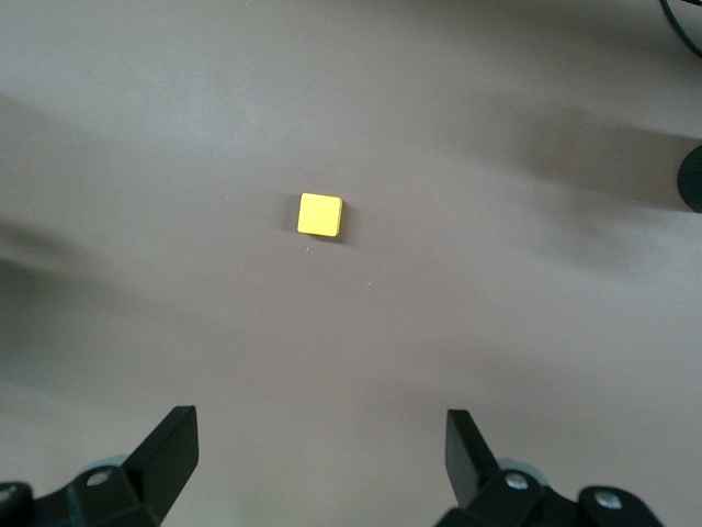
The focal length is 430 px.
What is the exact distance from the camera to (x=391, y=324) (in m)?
0.60

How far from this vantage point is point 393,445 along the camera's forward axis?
24.65 inches

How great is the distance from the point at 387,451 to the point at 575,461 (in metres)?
0.28

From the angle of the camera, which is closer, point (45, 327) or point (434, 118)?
point (434, 118)

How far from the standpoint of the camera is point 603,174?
1.863 feet

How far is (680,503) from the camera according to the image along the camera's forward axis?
2.044 feet

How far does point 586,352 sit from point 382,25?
1.738 feet

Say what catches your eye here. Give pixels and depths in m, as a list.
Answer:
- block (319, 213): 0.536 m

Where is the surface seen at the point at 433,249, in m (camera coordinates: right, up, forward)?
(0.111, 0.021, 0.588)

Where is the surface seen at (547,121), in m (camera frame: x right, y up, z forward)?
(0.259, 0.192, 0.562)

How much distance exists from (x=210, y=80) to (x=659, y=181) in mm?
621

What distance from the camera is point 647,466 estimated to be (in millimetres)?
618

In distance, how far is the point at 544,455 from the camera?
0.62 metres

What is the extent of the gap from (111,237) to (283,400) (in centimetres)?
33.9

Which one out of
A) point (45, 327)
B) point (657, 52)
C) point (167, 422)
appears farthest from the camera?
point (45, 327)

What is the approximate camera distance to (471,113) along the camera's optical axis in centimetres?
56.3

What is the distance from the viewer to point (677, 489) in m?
0.62
